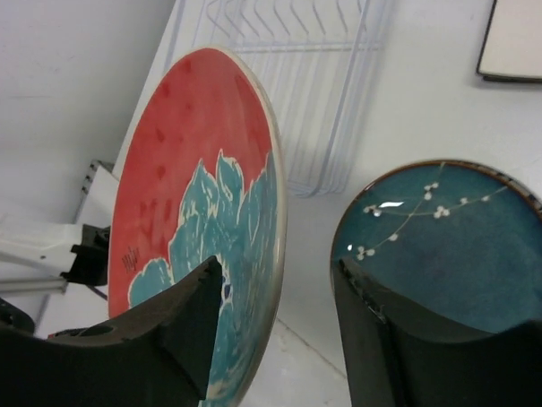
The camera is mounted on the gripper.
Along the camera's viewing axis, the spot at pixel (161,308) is 9.0 cm out.
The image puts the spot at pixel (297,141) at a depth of 50.4 cm.
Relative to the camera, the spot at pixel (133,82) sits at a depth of 81.0 cm.
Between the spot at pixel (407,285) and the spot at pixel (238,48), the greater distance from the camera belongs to the spot at pixel (238,48).
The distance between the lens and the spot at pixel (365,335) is 8.5 cm.
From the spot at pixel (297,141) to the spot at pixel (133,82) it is 50.1 cm.
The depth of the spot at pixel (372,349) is 7.9 cm.
